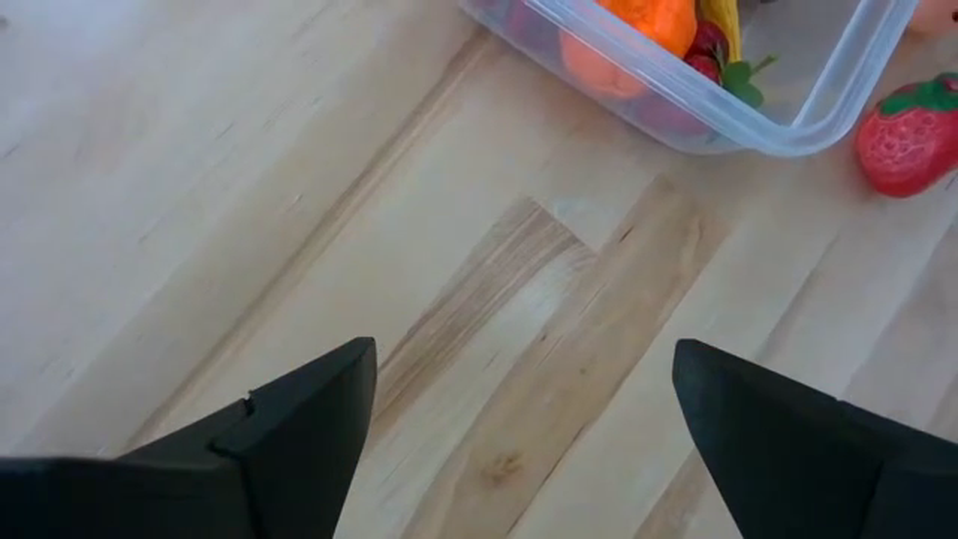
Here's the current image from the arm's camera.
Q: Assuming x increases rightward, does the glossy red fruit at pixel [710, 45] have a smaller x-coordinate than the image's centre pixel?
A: no
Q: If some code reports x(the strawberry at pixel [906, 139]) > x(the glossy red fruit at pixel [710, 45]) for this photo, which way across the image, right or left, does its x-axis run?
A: right
